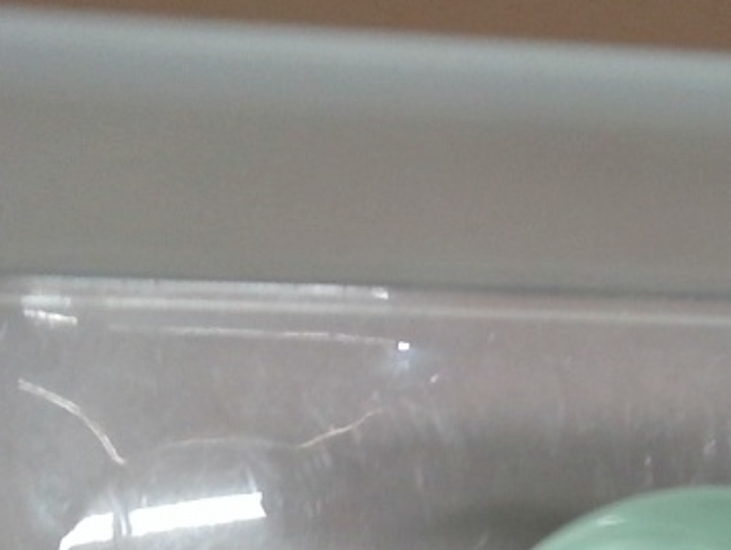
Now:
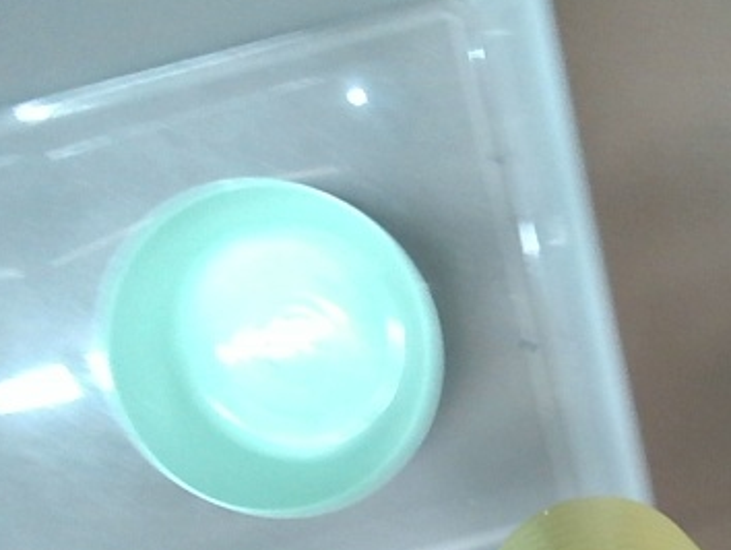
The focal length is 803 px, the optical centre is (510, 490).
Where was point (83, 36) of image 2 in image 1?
[570, 240]
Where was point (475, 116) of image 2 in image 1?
out of view
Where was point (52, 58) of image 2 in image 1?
[494, 255]
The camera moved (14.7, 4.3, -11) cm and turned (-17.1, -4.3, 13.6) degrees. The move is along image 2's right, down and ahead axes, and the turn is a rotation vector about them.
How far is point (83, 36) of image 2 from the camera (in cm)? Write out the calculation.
Same point in image 1: (570, 240)
Lens distortion: small
Corrected for the turn = (570, 240) rotated by (17.1, 4.3, -13.6) degrees = (543, -77)
Shift in x = 543 - 83 = 460 px
Pixels from centre = 543 - 510 = 33 px
Depth = (focal length * move right - pixels from centre * move ahead) / shift = (803 * 14.7 - 33 * (-11)) / 460 = (11804.1 - (-363)) / 460 = 12167.1 / 460 = 26.5 cm
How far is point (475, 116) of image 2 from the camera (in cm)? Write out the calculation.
Same point in image 1: out of view, so can't triangulate
Depth by eye ~ 31.2 cm
